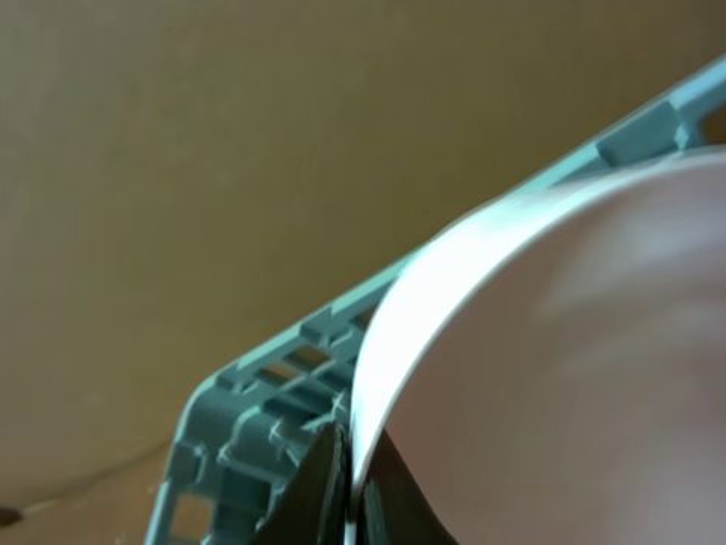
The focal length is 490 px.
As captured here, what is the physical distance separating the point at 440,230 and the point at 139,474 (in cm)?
50.6

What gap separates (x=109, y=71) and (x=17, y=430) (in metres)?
0.512

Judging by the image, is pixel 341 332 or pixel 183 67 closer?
pixel 183 67

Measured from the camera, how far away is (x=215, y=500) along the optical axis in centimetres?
35.6

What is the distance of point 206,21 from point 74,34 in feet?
0.229

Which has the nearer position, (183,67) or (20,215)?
(183,67)

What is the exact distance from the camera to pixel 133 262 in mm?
362

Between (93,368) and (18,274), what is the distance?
0.437ft

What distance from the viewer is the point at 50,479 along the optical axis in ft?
2.254

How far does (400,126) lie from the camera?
0.920 ft

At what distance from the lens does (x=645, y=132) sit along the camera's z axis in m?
0.206

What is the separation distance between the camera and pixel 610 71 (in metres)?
0.256

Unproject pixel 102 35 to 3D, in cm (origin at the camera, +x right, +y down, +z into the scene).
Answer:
(-13.3, -12.1, 24.5)

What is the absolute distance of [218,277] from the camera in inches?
14.74

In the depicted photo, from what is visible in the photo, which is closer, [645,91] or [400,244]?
[645,91]

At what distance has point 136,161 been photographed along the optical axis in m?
0.298

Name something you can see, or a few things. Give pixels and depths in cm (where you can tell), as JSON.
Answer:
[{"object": "pinkish saucer", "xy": [629, 333]}, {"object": "grey dish rack", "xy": [251, 424], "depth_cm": 39.0}]

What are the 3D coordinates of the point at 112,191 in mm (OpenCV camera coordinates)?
(-163, -53, 314)
